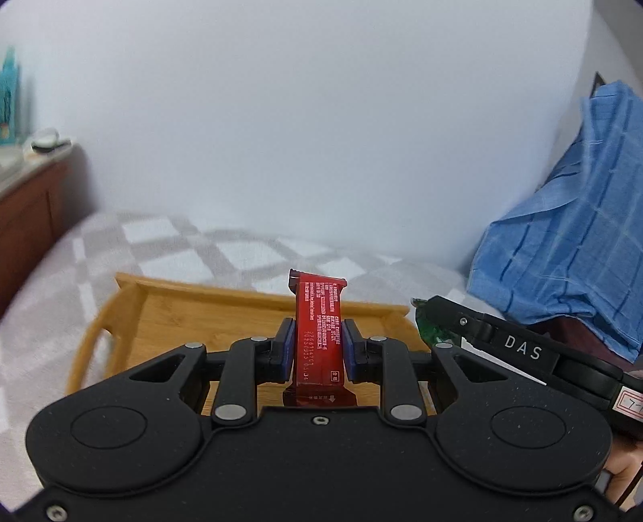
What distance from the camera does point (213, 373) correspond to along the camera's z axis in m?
0.092

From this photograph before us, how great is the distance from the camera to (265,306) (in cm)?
34.6

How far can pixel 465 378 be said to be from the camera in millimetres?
70

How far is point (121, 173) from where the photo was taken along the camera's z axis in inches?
18.04

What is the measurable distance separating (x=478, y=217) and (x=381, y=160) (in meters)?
0.294

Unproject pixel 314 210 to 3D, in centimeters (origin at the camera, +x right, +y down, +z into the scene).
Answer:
(-1.2, -8.3, 57.1)

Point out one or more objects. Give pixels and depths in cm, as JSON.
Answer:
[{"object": "wooden tray", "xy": [201, 305], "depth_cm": 32.1}]

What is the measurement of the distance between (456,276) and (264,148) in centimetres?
49.4

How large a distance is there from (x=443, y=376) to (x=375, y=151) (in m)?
0.501

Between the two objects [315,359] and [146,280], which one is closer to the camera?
[315,359]

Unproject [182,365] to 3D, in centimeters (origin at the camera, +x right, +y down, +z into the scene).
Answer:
(-4.1, 3.3, 7.9)

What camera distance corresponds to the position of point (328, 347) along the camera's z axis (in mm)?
134

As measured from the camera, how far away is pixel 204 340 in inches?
11.18

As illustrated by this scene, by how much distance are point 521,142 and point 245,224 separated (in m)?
0.639

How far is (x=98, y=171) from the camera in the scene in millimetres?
444

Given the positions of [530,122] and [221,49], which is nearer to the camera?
[221,49]

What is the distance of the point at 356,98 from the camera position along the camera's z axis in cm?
46.2

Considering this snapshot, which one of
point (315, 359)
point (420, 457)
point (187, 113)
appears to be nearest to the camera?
point (420, 457)
